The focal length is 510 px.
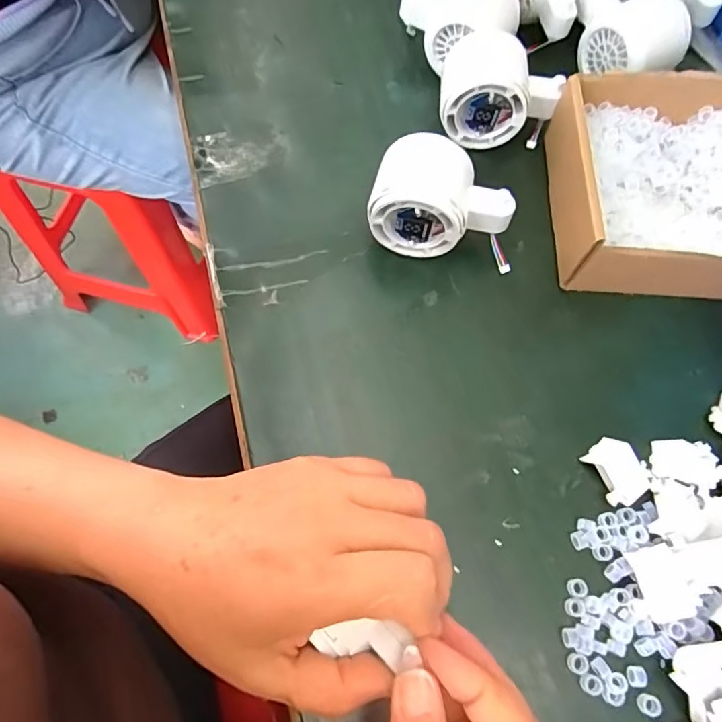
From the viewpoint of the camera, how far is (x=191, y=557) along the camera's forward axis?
0.200 meters

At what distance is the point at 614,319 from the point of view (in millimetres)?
327

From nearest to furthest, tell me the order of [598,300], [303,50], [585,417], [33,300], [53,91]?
[585,417], [598,300], [303,50], [53,91], [33,300]

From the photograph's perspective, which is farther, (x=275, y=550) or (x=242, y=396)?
(x=242, y=396)

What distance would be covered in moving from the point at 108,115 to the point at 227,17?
254 millimetres

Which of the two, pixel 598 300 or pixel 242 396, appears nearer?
pixel 242 396

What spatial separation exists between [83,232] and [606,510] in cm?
116.7

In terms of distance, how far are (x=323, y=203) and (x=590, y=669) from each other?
0.310 m

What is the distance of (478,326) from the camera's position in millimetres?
324

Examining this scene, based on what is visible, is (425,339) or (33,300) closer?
(425,339)

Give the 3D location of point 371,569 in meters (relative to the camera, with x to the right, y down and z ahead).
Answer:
(0.004, 0.075, 0.186)

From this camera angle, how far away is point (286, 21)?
411 mm

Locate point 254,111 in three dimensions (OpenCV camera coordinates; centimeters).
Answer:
(-7.8, -18.3, 37.7)

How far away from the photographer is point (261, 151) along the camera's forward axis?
1.204 feet

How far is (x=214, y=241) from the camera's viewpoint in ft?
1.091

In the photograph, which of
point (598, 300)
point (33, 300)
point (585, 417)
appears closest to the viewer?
point (585, 417)

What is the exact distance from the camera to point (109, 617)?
0.314 m

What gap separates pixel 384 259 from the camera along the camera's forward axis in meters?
0.336

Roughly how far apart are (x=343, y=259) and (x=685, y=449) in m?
0.230

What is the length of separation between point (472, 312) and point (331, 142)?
0.537ft

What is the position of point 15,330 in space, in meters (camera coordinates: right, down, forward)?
(-0.769, -0.068, 1.144)

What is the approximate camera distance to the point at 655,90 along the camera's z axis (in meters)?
0.339

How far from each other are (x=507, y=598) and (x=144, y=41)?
0.738 meters
